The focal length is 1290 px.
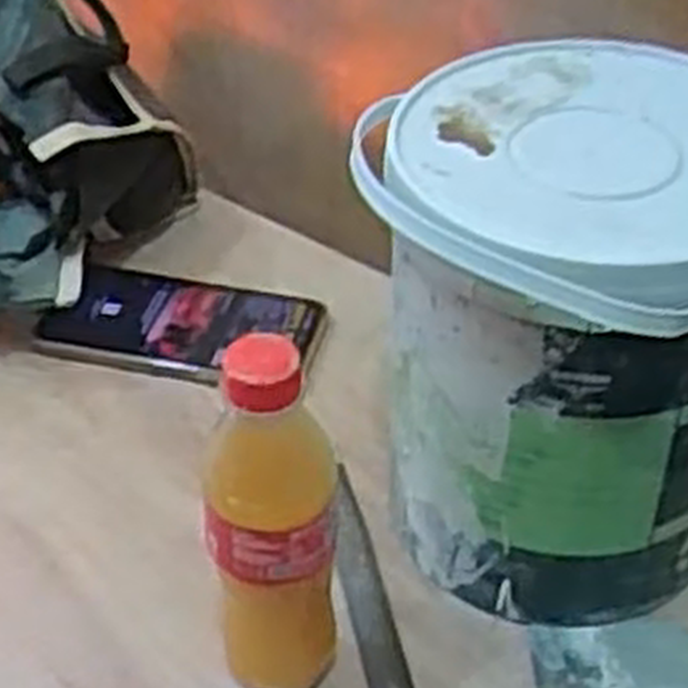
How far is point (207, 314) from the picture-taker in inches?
29.95

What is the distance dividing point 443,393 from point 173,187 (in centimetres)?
32.2

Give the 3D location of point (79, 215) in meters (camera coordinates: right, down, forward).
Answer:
(-0.153, -0.075, 0.741)

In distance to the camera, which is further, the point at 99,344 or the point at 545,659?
the point at 99,344

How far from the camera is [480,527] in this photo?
584 mm

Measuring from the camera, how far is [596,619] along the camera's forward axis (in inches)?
23.96

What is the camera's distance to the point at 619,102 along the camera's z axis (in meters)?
0.559

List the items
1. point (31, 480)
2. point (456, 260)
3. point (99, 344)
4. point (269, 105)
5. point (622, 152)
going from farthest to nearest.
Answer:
point (269, 105)
point (99, 344)
point (31, 480)
point (622, 152)
point (456, 260)

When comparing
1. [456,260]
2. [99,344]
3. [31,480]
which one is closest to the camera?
[456,260]

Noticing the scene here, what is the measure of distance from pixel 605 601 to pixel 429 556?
8.6cm

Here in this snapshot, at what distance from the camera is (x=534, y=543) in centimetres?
57.6

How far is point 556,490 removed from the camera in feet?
1.809

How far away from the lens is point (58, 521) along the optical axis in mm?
656

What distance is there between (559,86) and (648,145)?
0.056 metres

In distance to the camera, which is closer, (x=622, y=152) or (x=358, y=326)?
(x=622, y=152)

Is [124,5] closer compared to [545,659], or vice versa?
[545,659]

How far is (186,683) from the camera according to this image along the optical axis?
1.912 ft

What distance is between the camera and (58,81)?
73.4 cm

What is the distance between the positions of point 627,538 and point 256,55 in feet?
1.530

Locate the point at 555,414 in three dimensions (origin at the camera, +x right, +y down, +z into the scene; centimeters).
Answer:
(8.5, 2.9, 52.2)

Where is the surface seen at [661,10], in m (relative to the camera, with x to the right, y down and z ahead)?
(0.157, -0.165, 0.645)

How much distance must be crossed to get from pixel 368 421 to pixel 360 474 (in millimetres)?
31

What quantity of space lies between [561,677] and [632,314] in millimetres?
205
